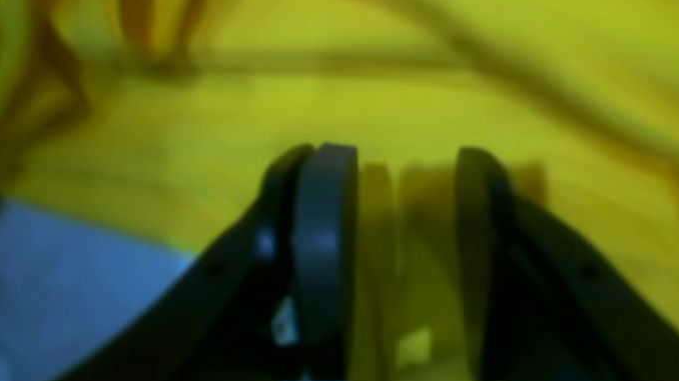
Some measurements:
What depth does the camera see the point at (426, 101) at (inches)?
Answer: ~6.5 in
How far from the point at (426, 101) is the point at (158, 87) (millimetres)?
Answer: ~97 mm
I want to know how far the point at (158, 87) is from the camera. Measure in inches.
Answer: ~8.0 in
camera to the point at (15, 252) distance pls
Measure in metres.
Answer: ~0.260 m
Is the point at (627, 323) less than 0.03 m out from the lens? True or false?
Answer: false
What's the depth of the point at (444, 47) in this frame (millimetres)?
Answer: ~156 mm
